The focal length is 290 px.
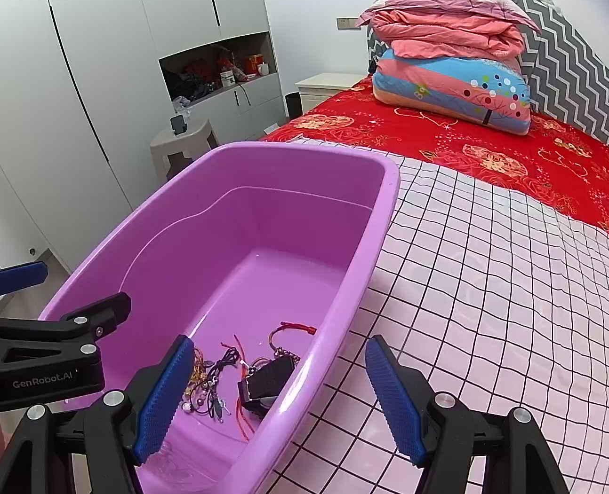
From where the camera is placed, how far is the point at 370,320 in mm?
366

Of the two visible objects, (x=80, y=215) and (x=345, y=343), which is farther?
(x=80, y=215)

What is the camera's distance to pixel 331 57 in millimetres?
1806

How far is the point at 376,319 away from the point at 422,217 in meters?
0.244

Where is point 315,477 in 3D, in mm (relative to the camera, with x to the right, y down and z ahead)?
(17, 237, 230)

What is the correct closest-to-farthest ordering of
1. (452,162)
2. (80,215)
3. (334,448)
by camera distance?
(334,448) → (452,162) → (80,215)

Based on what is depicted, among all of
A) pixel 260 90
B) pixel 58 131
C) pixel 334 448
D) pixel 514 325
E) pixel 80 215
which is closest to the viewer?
pixel 334 448

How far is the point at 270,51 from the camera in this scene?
1.948 metres

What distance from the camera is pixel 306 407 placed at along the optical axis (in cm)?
13.0

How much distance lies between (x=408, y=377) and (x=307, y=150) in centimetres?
29.6

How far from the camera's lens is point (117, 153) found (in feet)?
4.147

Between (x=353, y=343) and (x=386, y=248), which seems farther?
(x=386, y=248)

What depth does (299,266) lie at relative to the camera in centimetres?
44.2

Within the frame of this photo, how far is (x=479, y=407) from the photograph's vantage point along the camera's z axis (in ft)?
0.860

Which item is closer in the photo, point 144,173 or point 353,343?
point 353,343

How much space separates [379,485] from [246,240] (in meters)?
0.392

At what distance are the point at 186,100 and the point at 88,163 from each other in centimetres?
77.0

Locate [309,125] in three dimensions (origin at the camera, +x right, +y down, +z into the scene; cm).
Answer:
(2.4, -41.0, 91.4)

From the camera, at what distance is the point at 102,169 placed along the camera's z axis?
1.217 m

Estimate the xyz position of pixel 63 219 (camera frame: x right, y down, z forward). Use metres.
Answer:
(-1.222, -0.175, 1.097)

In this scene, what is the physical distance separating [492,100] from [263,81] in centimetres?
175.4

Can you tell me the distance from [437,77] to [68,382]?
3.766 ft

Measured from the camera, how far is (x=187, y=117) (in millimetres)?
1376
